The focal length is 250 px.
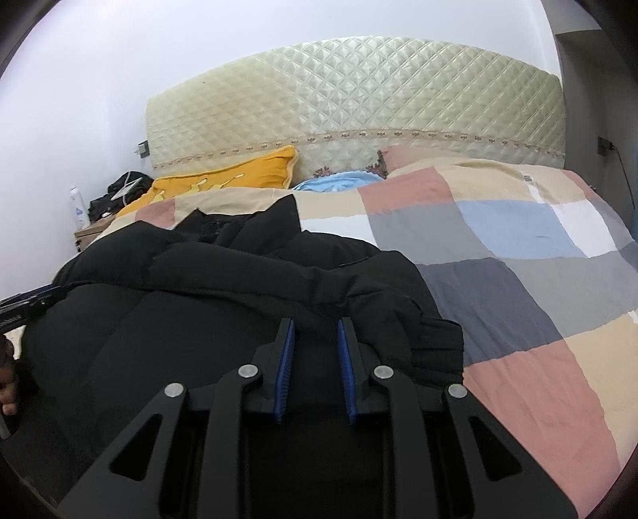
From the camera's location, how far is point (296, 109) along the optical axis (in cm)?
66.6

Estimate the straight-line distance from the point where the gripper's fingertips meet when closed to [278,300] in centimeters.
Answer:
2.9

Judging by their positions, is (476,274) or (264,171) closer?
(476,274)

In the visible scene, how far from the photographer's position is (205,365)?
0.326 ft

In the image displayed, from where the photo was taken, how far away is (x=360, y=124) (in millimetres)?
659

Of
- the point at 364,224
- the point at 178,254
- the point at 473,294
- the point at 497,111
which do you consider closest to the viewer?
the point at 178,254

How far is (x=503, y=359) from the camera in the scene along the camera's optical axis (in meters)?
0.164

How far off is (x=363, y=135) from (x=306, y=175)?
23.2 cm

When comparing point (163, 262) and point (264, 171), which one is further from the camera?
point (264, 171)

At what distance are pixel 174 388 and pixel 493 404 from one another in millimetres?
213

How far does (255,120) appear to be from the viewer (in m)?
0.702

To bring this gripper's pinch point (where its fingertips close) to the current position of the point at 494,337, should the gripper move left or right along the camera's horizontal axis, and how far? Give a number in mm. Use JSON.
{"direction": "right", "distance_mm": 175}

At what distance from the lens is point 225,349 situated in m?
0.108

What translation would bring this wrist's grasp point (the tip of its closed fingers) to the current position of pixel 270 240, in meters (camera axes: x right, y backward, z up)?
(-0.053, -0.133, 0.063)

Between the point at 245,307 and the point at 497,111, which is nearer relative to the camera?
the point at 245,307

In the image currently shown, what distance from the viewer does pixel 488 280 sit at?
0.255 m

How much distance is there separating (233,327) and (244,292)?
20 mm

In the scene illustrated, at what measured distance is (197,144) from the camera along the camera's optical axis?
2.524 feet

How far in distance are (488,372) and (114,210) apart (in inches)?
53.30

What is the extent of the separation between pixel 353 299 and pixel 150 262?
14.2 cm

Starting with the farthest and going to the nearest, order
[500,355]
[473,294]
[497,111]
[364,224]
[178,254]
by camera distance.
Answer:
1. [497,111]
2. [364,224]
3. [473,294]
4. [500,355]
5. [178,254]

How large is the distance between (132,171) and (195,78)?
714 mm

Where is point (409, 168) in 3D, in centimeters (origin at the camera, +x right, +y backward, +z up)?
(21.2, -51.1, 22.3)

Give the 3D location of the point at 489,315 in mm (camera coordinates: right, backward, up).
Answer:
(185, -212, -56)

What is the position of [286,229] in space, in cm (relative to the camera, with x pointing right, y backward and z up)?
(-3.7, -27.7, 3.9)

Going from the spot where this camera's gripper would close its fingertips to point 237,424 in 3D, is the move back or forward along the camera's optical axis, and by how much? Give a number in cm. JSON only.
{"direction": "back", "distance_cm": 7.8}

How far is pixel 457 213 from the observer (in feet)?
1.244
